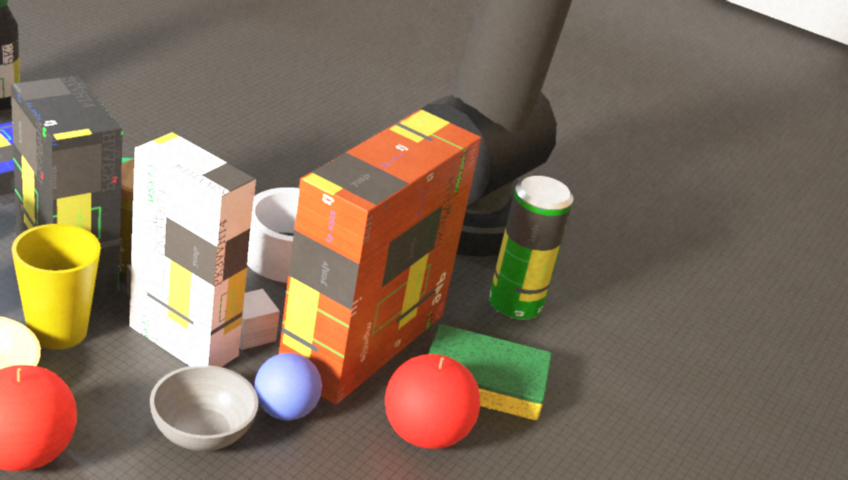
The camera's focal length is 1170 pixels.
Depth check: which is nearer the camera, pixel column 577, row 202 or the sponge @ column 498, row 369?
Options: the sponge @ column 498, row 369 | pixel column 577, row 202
the sponge @ column 498, row 369
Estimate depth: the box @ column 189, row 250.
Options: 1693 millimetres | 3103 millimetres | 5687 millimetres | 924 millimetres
924 millimetres
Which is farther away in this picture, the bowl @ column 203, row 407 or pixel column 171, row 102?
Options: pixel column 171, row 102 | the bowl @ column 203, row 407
pixel column 171, row 102
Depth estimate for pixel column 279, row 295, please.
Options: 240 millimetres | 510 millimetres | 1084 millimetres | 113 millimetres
1084 millimetres
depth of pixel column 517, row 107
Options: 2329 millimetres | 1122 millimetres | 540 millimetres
1122 millimetres
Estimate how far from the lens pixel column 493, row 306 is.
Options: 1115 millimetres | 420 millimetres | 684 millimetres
1115 millimetres
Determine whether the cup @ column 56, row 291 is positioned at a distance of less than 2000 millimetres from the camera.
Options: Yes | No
Yes
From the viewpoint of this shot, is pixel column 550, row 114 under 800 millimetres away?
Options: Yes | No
No
